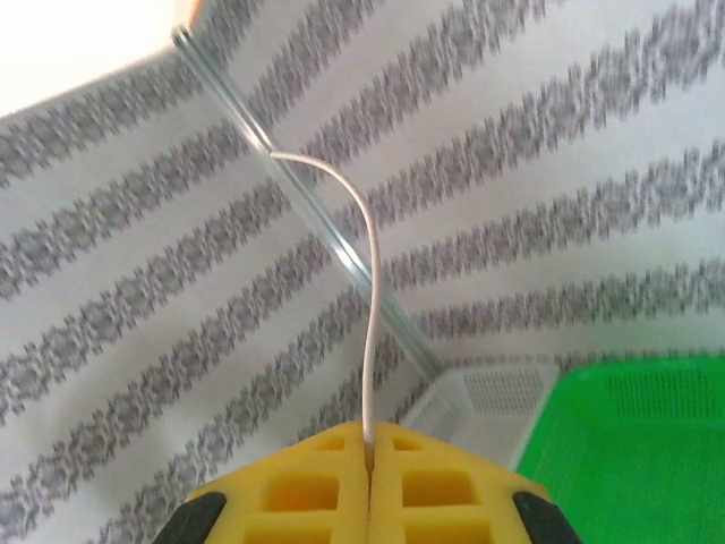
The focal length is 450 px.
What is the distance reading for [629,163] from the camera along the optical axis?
496mm

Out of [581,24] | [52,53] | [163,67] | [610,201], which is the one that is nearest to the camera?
[581,24]

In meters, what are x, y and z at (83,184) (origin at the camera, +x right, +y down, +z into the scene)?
(-0.439, -0.146, 0.694)

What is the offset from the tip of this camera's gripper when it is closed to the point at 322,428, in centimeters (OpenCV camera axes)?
(-7.8, 25.5, 75.6)

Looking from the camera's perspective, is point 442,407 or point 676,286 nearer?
point 676,286

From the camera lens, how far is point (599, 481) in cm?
62.8

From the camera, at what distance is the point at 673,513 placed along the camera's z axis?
535 mm

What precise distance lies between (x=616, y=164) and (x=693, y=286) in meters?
0.180

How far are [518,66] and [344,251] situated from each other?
50.1 cm

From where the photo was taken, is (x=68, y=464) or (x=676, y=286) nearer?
(x=676, y=286)

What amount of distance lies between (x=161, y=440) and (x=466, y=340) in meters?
0.571

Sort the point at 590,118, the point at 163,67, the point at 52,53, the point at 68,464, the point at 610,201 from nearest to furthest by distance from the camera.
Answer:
the point at 590,118 < the point at 610,201 < the point at 68,464 < the point at 52,53 < the point at 163,67

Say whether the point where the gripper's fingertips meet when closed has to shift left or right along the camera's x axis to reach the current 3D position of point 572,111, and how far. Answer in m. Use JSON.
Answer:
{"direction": "right", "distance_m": 0.237}

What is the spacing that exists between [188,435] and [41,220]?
15.71 inches

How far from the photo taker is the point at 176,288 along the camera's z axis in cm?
74.6

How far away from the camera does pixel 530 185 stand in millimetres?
590

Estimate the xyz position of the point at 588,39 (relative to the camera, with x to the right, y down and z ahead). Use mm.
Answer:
(230, -242, 448)

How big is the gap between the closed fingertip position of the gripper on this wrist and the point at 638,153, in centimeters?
52.2

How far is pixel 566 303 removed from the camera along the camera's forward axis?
2.207 feet

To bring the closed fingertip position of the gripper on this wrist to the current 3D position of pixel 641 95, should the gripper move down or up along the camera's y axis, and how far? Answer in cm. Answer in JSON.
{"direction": "up", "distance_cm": 22.0}

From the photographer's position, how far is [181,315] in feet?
2.442

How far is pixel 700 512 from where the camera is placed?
520mm

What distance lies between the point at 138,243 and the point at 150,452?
1.090 feet

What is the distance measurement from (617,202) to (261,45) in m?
0.596

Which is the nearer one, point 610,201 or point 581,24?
point 581,24

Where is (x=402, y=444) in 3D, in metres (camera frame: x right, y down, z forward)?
(0.007, 0.030, 0.080)

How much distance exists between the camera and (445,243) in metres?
0.755
